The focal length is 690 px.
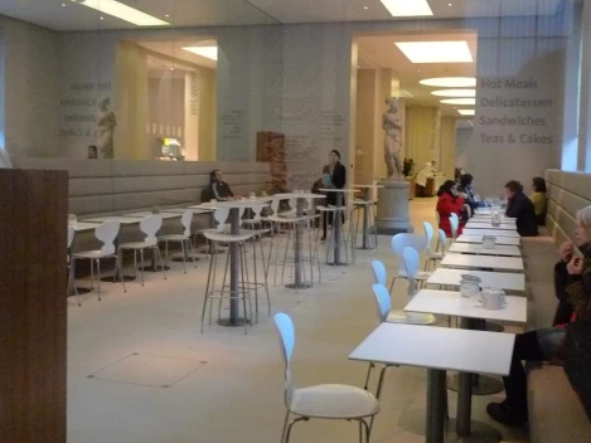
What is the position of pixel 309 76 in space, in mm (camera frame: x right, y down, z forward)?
(313, -3242, 15326)

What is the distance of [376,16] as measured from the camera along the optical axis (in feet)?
47.2

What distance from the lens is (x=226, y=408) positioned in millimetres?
4096

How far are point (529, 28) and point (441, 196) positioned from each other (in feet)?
17.6

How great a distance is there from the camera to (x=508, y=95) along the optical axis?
1347cm

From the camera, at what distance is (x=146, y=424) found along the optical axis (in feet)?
12.7

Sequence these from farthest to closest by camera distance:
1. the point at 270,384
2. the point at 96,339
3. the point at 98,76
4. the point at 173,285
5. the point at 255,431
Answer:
the point at 98,76, the point at 173,285, the point at 96,339, the point at 270,384, the point at 255,431

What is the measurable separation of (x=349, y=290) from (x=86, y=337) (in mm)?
3218

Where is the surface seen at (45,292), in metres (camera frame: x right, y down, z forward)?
(-1.03, 0.29, 2.90)

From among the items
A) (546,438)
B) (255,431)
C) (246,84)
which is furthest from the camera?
(246,84)

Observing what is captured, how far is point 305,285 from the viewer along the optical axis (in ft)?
26.7

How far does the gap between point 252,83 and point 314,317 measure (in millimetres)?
9275

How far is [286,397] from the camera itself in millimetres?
2862

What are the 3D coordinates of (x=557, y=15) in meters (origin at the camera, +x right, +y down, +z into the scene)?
(4.73, -3.72, 12.23)

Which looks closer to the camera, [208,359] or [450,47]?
[208,359]

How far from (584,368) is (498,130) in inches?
456

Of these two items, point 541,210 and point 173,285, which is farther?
point 541,210

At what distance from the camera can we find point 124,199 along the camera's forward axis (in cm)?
975

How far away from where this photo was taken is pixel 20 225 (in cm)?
276

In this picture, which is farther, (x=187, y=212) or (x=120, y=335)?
(x=187, y=212)

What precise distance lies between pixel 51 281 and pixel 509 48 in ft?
39.7

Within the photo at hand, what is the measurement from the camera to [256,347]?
214 inches

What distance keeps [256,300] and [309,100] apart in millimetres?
9552
